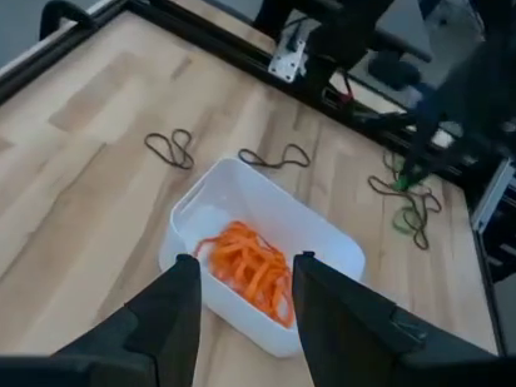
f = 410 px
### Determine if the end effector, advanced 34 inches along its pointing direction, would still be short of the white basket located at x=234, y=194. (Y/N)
N

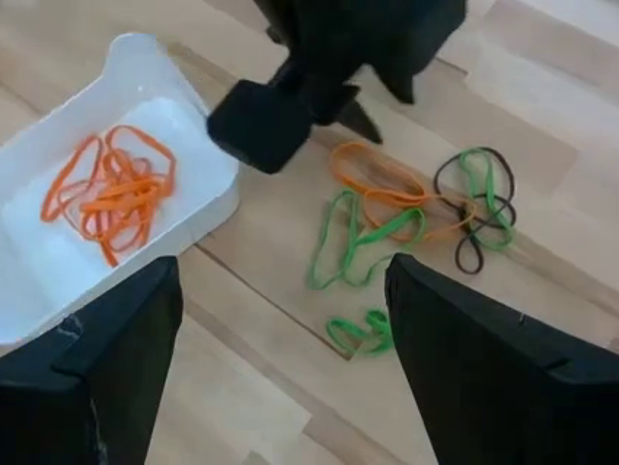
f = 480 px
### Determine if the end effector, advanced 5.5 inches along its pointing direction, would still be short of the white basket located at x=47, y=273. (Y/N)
Y

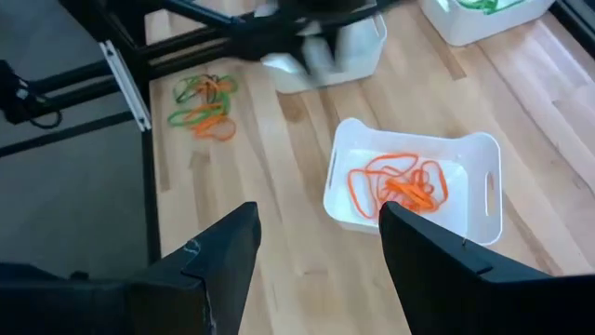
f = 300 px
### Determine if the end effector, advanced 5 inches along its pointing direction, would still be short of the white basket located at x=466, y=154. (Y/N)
Y

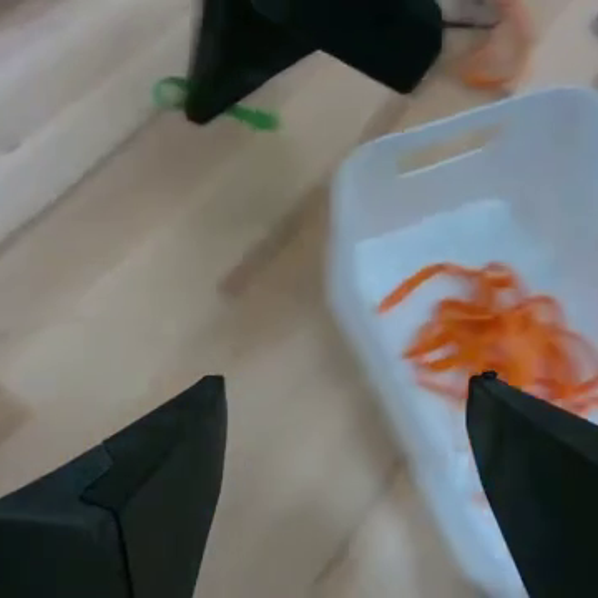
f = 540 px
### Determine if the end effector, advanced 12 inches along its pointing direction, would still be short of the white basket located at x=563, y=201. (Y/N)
N

